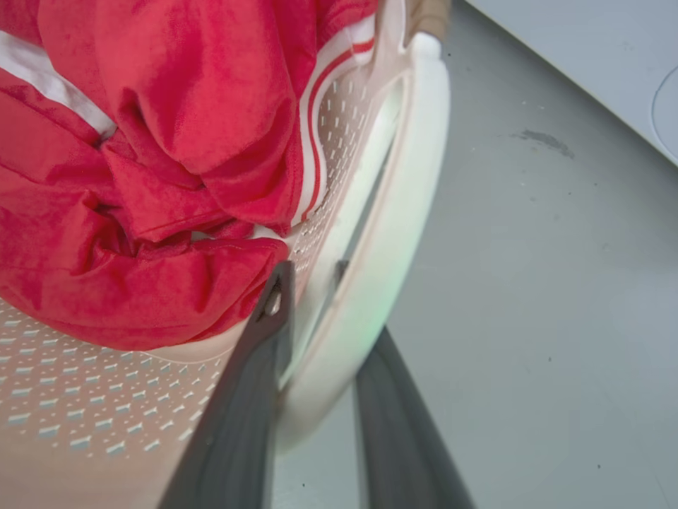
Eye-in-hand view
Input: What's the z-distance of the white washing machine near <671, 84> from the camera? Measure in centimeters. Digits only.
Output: 22.0
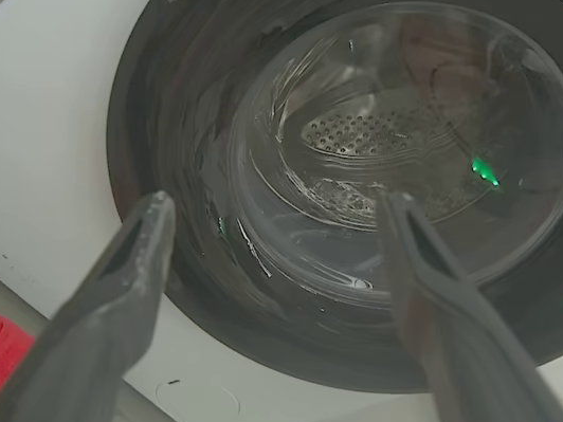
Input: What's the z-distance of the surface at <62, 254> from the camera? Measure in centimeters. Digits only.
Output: 56.9
